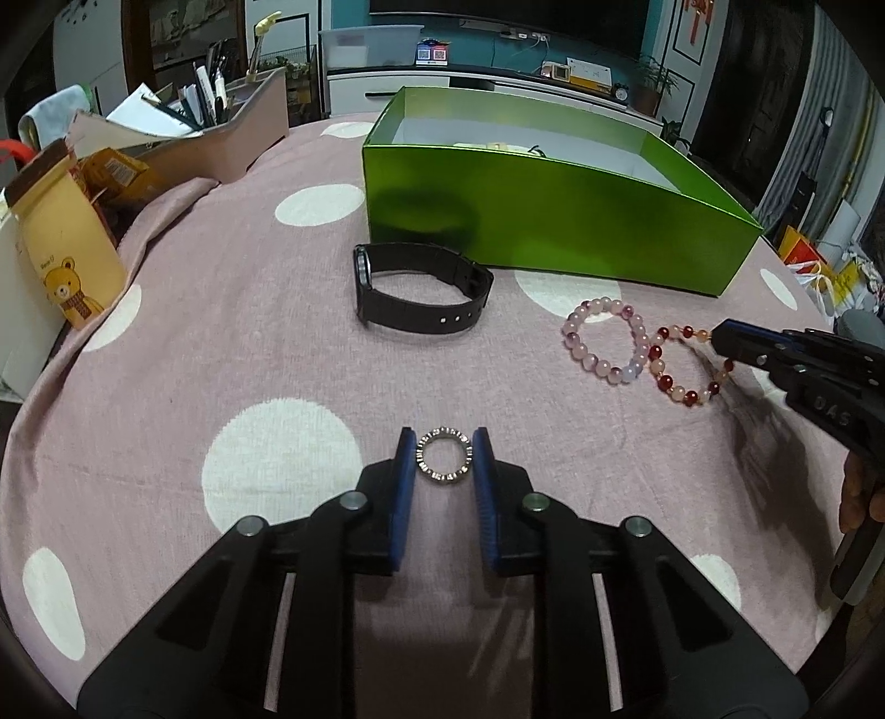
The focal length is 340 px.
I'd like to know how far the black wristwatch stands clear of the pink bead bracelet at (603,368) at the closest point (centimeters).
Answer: 4.2cm
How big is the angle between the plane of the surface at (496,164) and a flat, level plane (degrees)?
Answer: 89°
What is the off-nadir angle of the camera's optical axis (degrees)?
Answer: 36°
